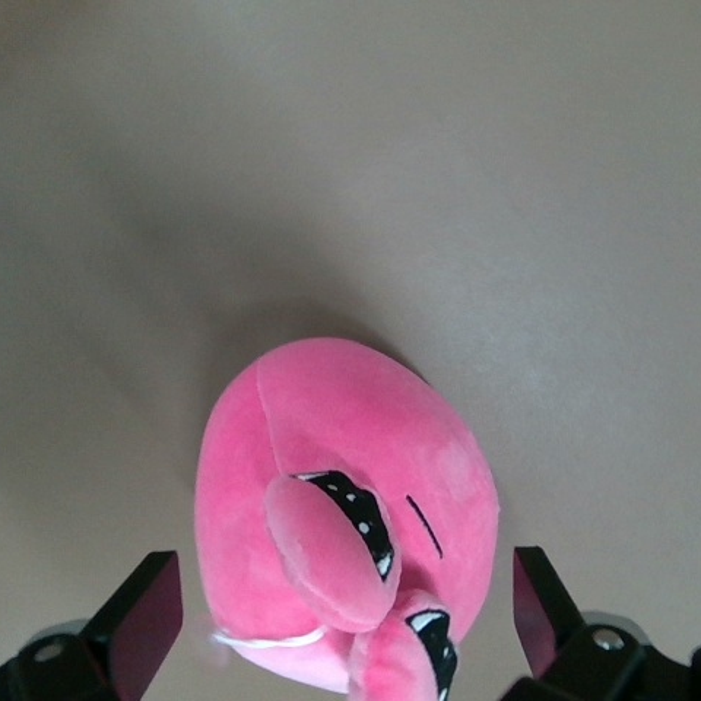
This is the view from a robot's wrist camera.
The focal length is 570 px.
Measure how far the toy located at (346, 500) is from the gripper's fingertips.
roughly 4.5 centimeters
